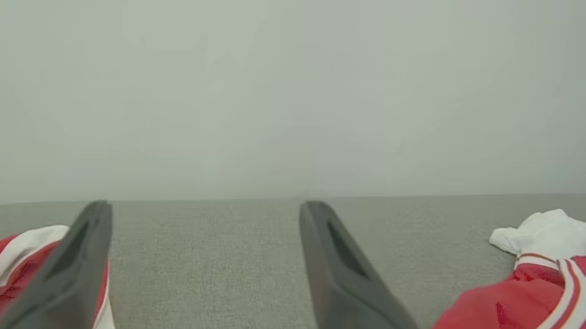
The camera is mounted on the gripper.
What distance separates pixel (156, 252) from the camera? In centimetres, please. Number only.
35.6
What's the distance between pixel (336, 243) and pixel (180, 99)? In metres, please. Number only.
0.482
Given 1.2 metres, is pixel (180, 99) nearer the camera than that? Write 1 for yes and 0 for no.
1
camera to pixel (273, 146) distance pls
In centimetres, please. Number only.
59.9
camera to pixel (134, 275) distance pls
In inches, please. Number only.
12.9
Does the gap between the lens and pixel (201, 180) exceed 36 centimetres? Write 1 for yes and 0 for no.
1
